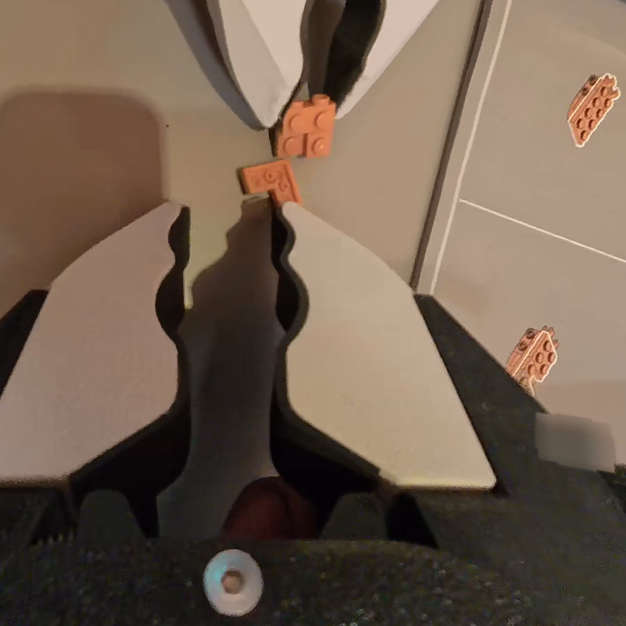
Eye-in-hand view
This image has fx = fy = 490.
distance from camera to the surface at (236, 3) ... 10cm.
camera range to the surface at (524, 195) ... 18cm.
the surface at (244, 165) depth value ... 15cm.
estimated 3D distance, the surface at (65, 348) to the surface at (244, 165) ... 9cm.
